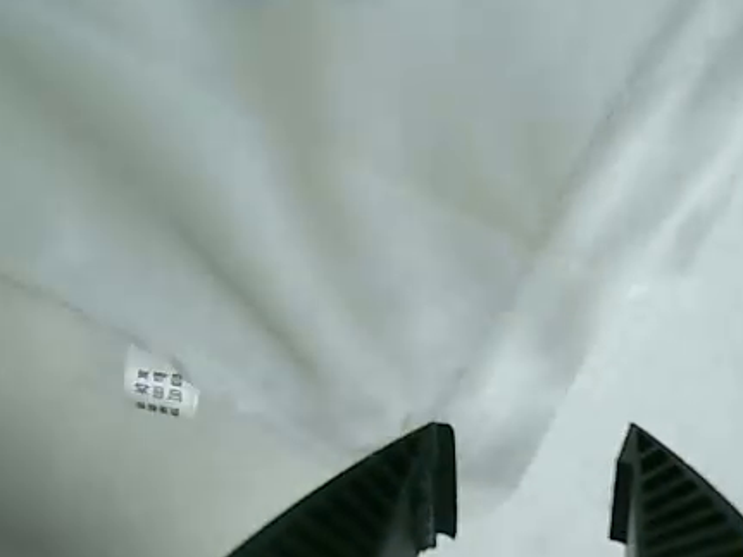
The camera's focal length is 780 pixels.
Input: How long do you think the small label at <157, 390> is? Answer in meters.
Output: 0.018 m.
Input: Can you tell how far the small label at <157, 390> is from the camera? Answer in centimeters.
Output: 18.2 cm.
